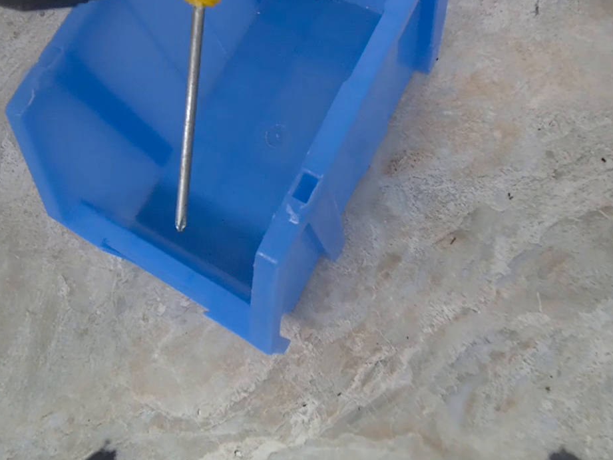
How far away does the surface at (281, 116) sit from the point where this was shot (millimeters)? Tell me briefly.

Depth: 314 millimetres.

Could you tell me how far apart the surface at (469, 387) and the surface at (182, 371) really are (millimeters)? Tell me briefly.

The distance is about 173 millimetres.

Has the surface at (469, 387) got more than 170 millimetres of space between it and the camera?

Yes

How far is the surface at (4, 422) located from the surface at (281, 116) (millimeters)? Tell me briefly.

Around 255 millimetres.

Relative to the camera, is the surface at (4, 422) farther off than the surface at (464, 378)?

Yes

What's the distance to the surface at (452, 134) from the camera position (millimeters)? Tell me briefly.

Estimated at 289 millimetres.

